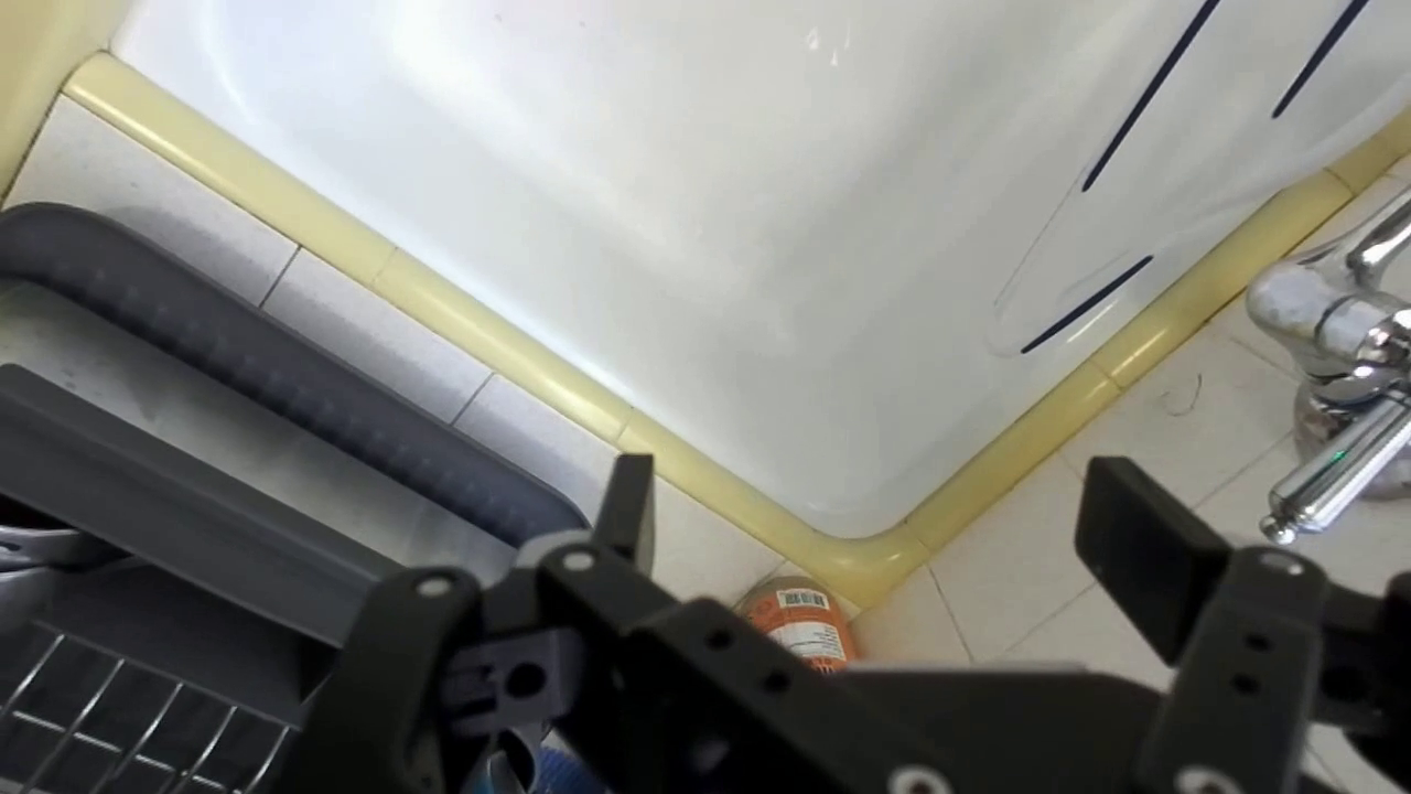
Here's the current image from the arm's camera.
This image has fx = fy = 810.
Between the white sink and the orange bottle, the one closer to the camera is the orange bottle.
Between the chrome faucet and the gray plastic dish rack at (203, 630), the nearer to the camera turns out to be the chrome faucet.
